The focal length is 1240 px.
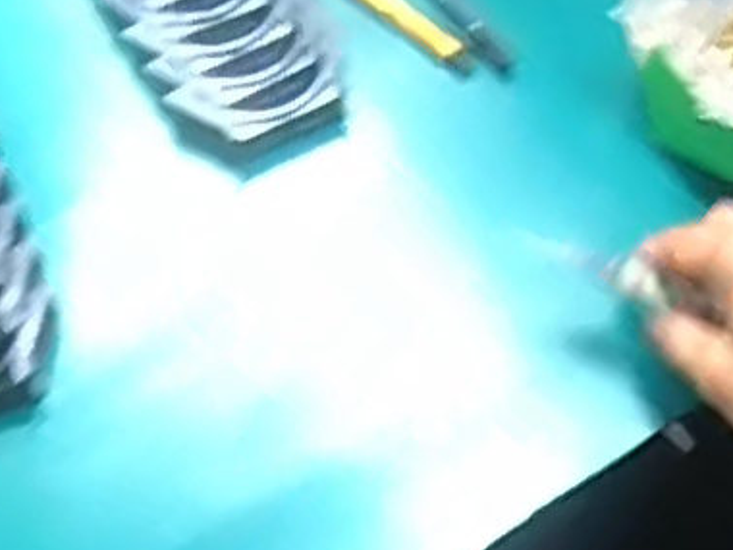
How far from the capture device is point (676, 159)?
587mm

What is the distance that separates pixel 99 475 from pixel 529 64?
0.285 meters

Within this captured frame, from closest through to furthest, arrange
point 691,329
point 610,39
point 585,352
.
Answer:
point 691,329, point 585,352, point 610,39

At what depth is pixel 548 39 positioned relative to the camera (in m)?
0.624

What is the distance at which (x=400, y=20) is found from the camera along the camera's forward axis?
24.80 inches

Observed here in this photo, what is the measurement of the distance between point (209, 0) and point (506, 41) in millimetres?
148

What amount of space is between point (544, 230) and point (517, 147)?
4.6 centimetres

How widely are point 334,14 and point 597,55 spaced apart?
13.3cm

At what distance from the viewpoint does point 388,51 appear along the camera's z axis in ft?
2.068

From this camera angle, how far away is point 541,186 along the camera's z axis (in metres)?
0.595

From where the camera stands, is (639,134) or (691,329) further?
(639,134)

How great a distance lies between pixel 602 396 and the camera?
0.540 metres

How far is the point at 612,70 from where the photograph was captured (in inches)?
24.20

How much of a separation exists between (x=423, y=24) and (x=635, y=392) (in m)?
0.218

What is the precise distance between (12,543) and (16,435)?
0.151 feet

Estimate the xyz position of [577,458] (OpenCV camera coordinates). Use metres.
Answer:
(0.091, 0.079, 0.530)

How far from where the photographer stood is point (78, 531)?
1.658ft

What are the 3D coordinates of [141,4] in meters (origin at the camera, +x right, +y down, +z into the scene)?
(-0.111, -0.132, 0.625)

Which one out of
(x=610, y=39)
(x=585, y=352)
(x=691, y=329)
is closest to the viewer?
(x=691, y=329)

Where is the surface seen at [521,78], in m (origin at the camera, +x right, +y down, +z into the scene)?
(0.076, -0.096, 0.615)

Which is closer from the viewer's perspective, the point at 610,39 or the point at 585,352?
the point at 585,352

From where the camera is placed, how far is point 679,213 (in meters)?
0.566
